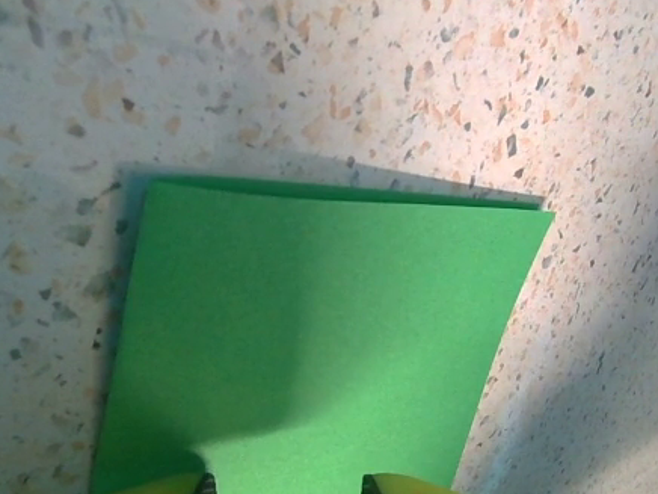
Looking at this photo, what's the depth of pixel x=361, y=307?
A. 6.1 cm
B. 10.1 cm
B
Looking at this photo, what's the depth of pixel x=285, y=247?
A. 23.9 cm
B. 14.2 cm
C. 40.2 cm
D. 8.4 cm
D
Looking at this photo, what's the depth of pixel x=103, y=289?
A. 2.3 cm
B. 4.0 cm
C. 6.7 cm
C
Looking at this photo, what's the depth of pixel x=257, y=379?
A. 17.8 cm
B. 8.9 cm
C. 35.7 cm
B
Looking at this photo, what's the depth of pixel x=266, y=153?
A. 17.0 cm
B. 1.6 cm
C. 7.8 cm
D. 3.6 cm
C
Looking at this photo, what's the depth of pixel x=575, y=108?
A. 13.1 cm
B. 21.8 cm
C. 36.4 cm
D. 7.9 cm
A
